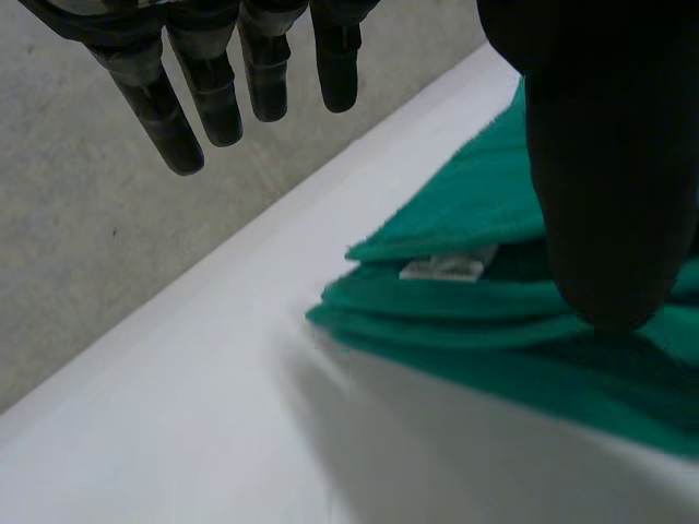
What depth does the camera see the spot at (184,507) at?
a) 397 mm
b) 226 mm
b

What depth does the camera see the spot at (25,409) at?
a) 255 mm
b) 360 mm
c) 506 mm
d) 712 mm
c

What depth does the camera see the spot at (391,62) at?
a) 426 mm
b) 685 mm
b

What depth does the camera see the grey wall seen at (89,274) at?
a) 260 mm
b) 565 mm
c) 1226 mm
b

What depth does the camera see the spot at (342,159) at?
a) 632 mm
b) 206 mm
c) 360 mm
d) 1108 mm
a

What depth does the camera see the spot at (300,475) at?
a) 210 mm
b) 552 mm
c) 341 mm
a

